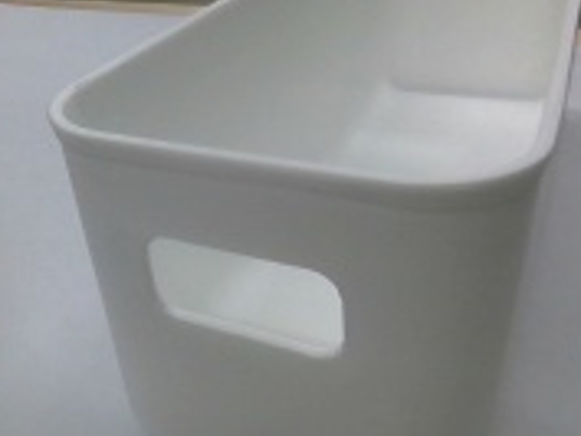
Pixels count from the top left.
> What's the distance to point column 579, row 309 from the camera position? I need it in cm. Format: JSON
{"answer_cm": 24.5}
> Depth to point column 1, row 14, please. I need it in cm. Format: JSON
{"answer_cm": 56.4}
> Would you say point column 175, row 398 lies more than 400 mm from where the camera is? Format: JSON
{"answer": false}
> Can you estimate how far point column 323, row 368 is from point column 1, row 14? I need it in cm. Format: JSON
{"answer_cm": 52.7}
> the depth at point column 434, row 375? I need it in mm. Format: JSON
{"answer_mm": 137}
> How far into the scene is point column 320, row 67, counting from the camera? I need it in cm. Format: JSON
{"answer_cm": 29.4}
